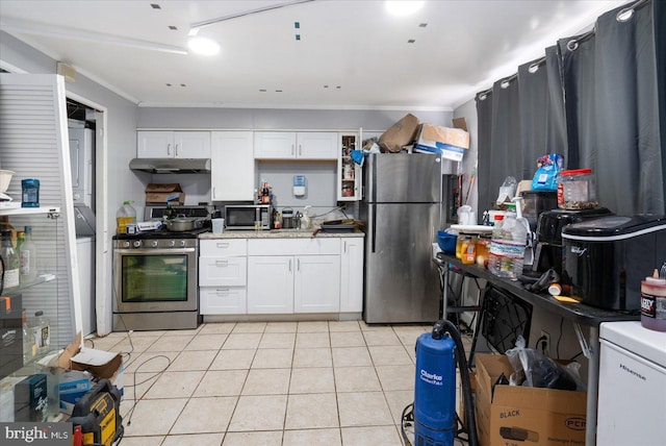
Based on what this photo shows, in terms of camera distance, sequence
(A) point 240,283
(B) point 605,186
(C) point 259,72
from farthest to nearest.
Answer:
(A) point 240,283, (C) point 259,72, (B) point 605,186

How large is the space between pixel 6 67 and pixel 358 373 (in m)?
3.28

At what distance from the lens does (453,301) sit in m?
3.48

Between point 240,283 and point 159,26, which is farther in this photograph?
point 240,283

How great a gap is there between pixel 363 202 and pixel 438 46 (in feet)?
5.71

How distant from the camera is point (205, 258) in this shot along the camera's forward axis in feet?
11.1

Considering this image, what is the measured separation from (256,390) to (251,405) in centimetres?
17

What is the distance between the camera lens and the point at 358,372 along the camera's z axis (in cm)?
250

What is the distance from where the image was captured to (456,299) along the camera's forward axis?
3520mm

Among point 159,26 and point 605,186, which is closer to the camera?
point 605,186

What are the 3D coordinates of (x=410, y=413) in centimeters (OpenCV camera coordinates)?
(47, 114, 194)

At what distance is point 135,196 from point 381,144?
286cm

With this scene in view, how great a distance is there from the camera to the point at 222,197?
3770 millimetres

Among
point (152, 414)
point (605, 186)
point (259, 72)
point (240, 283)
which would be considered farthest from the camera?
point (240, 283)

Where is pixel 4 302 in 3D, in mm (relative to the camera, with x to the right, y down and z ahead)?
(-1652, 401, 1620)

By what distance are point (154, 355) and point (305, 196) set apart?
91.1 inches

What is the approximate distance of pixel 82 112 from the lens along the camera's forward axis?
3.37 metres

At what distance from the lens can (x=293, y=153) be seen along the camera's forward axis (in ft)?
12.5

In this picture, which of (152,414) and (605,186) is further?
(152,414)

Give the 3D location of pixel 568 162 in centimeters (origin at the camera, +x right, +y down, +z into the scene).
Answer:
(141, -36, 192)

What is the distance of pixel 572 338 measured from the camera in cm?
201

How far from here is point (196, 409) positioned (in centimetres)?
205

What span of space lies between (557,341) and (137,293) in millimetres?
3686
